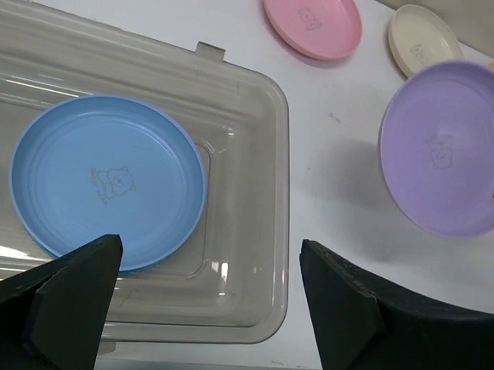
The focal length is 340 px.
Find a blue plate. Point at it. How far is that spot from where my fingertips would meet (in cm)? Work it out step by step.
Where the fingertips would meet: pixel (208, 244), depth ≈ 14.9 cm
Blue plate: pixel (104, 165), depth ≈ 36.8 cm
Forward = object depth - fingertip depth = 36.8 - 14.9 = 21.9 cm
Right of the fingertips ≈ -12.4 cm
Down from the fingertips ≈ -6.3 cm
Distance = √(forward² + right² + down²) = √(21.9² + (-12.4)² + (-6.3)²) = 25.9 cm
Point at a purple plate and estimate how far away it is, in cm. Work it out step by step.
Pixel: (436, 139)
Opposite edges: (436, 65), (436, 232)
Size in pixels = 232 - 65 = 167 px
Physical size ≈ 18.9 cm
Distance = focal length × physical size / size in pixels = 340 × 18.9 / 167 = 38.5 cm
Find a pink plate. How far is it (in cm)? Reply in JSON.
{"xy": [322, 29], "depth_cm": 59.4}
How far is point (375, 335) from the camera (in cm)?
7.6
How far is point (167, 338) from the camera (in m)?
0.295
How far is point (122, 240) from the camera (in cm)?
35.5
